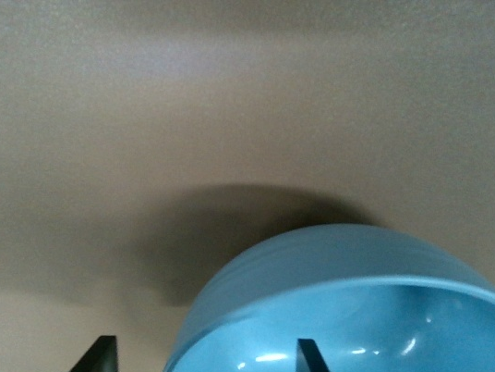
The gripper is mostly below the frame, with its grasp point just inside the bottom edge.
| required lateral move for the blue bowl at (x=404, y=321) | right |
